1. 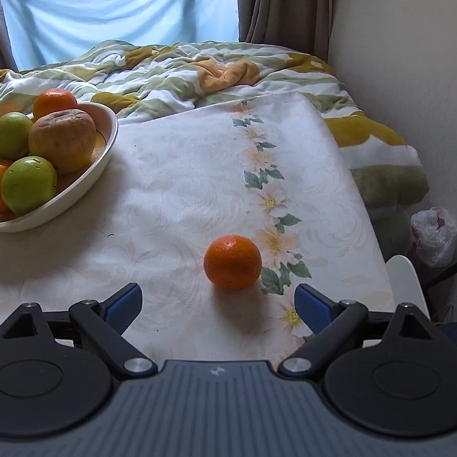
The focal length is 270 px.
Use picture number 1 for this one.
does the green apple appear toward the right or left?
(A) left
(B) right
A
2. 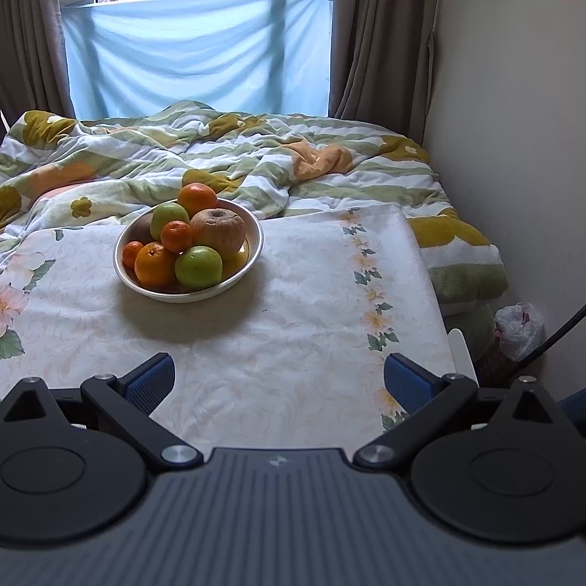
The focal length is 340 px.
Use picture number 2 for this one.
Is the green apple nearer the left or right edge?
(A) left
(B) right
A
